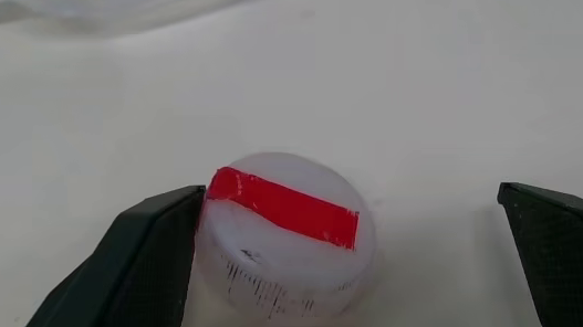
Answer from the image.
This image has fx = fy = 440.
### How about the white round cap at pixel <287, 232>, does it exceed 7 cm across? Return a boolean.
false

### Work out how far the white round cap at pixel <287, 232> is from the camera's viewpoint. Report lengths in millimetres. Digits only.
86

